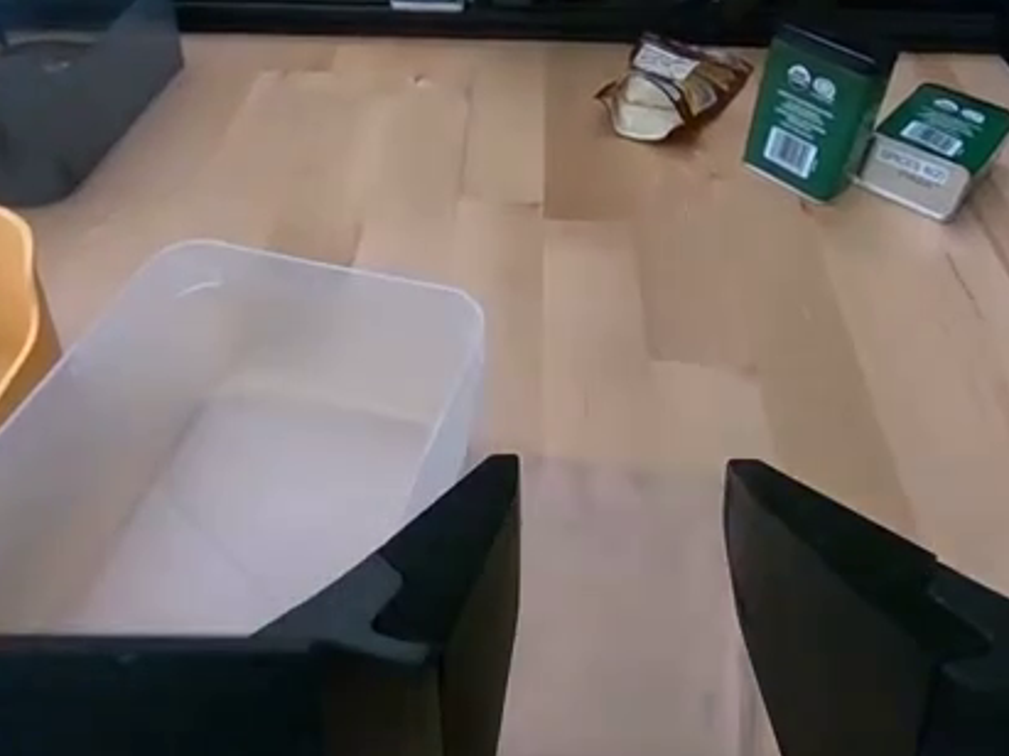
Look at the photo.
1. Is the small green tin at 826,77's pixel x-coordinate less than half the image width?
no
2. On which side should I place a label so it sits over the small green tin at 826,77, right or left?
right
